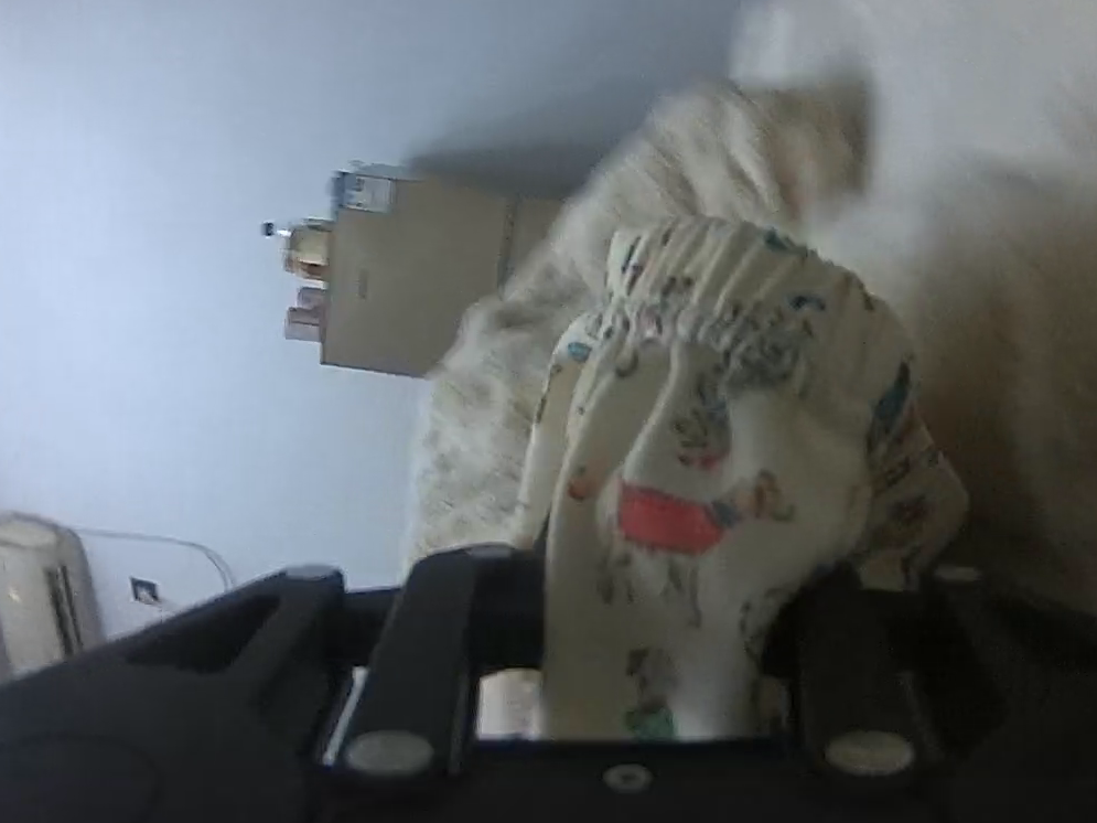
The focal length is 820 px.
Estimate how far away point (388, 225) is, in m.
1.486
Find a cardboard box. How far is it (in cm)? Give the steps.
Position in the image: (427, 277)
Opposite edges: (422, 374), (449, 184)
Span in the image = sqrt((449 - 422)^2 + (374 - 184)^2) = 192 px
Actual span: about 35.9 cm
Distance from the camera = focal length * actual span / span in the image = 820 * 35.9 / 192 = 153.3 cm
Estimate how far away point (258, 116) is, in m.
1.846
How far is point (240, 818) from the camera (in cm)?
4.7
